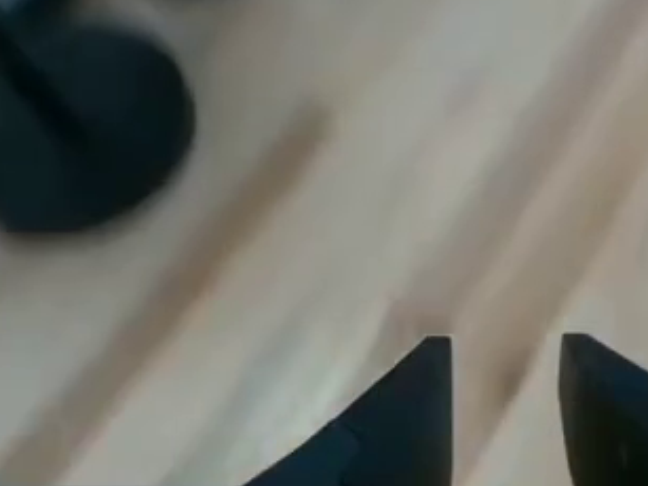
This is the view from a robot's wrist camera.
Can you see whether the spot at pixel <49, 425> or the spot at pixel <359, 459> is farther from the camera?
The spot at pixel <49, 425>.
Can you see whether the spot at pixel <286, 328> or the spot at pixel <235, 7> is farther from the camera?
The spot at pixel <235, 7>.
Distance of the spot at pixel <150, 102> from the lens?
418 mm.
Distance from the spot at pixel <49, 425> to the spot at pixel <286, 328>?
129 mm.
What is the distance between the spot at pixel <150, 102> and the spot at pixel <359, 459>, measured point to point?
380 mm.
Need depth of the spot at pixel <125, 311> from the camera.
395 mm.
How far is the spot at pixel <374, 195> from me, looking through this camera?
389 mm.
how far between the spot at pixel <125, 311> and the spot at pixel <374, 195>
149 mm.
